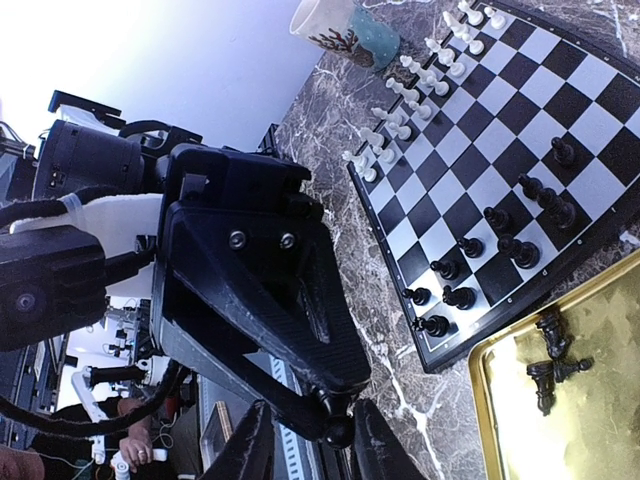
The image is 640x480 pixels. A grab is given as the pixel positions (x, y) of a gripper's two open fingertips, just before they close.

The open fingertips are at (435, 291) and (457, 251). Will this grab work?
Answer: Yes

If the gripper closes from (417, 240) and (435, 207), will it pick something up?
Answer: No

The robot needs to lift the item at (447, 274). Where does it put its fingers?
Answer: [[432, 276], [463, 263]]

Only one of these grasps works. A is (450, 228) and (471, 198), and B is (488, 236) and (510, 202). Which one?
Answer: B

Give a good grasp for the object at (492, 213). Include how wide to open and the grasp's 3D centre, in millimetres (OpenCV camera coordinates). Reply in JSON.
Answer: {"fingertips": [[477, 231], [522, 205]], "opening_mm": 42, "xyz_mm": [138, -16, 225]}

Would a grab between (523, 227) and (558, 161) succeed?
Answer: No

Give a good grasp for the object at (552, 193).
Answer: [[532, 220], [561, 178]]

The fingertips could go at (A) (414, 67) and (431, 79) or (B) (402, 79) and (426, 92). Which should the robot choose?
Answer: A

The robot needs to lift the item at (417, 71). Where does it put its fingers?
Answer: [[415, 85], [431, 62]]

